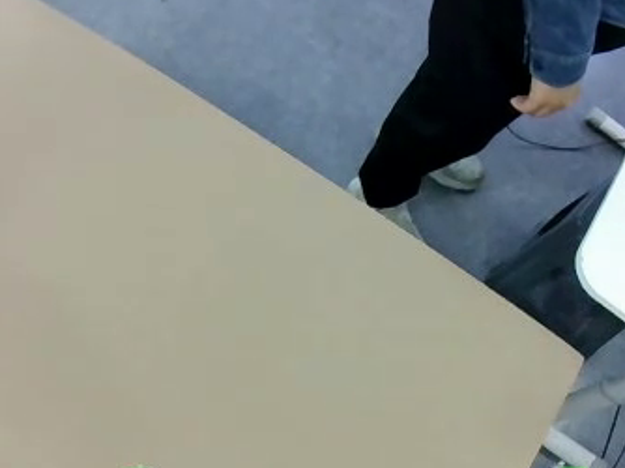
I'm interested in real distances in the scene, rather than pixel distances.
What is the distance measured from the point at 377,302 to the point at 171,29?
1.475m

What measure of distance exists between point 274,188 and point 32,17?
1.429ft

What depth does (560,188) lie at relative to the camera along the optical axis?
6.389 feet

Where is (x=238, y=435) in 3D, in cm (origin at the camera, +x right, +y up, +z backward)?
(-7.9, -21.0, -68.5)

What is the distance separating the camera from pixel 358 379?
726 millimetres

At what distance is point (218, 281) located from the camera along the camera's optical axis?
750mm

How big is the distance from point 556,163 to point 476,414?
1439 millimetres

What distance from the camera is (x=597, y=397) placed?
1.163 m

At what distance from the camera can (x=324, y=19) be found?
203.6 centimetres

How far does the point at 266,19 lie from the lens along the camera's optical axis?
2.014 meters

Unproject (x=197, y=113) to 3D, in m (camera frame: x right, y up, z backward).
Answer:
(-0.144, 0.153, -0.833)

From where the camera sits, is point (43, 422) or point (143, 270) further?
point (143, 270)

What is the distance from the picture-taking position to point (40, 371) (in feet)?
2.246

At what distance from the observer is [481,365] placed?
750 millimetres

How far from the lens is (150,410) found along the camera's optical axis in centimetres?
68.3

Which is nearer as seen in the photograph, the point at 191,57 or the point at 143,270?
the point at 143,270

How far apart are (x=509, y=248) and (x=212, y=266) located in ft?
4.210

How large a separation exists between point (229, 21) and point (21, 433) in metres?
1.593

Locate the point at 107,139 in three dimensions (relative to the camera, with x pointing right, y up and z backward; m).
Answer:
(-0.252, 0.120, -0.804)

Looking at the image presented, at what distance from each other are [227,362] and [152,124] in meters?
0.313

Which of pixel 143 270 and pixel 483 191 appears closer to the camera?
pixel 143 270

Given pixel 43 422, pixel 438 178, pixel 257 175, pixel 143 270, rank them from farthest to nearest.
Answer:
pixel 438 178 → pixel 257 175 → pixel 143 270 → pixel 43 422

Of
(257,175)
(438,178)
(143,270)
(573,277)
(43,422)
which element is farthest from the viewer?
(438,178)
